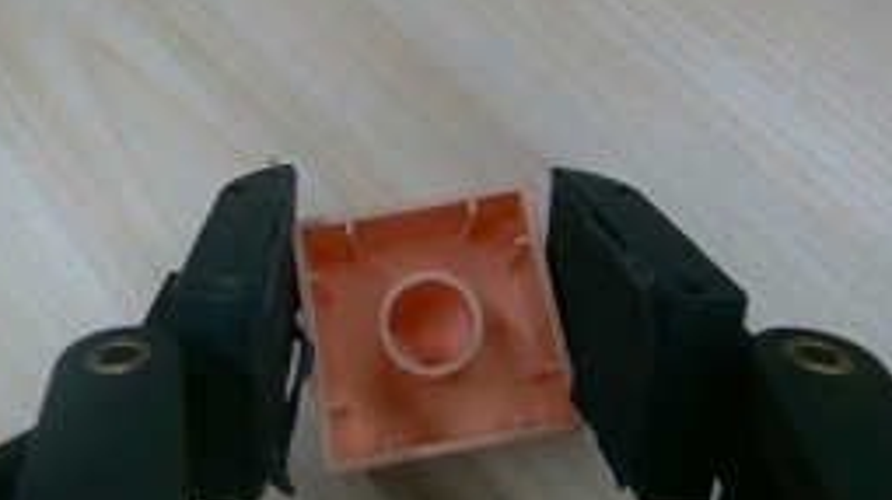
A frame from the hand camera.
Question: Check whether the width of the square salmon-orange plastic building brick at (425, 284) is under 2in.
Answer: yes

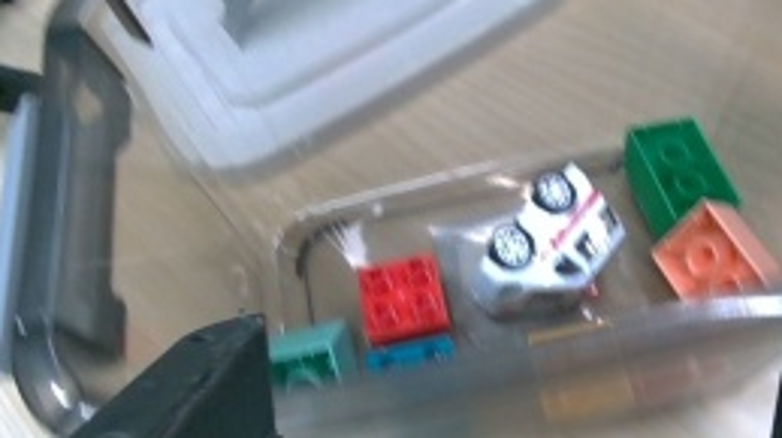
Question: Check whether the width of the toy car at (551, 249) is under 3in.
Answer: yes

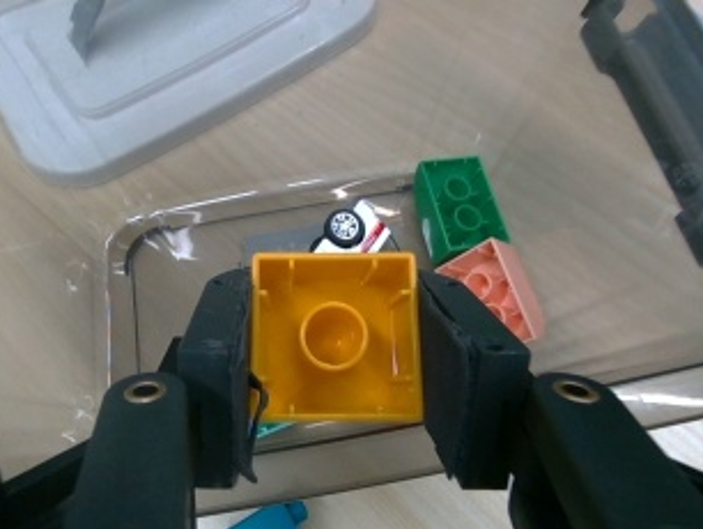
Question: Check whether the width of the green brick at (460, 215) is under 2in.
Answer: yes

